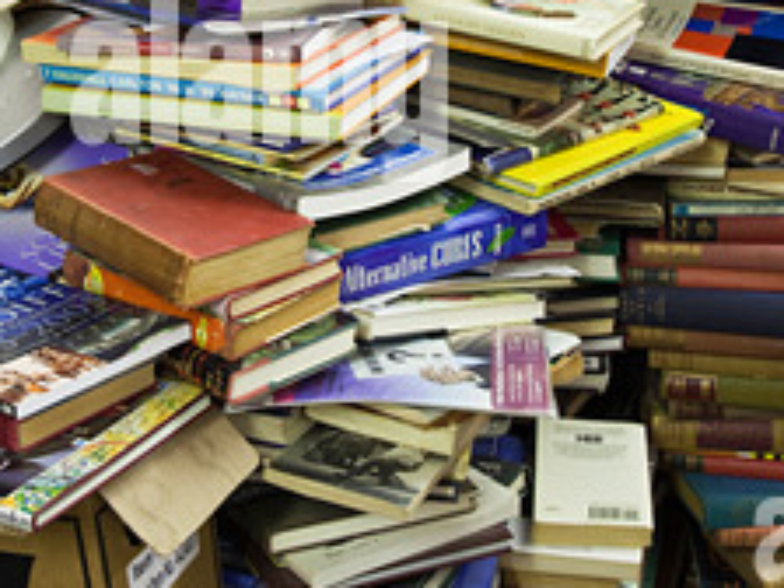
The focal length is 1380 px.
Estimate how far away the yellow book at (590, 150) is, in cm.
162.0
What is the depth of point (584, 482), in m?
1.521
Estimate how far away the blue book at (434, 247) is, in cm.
149.1
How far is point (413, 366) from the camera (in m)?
1.396
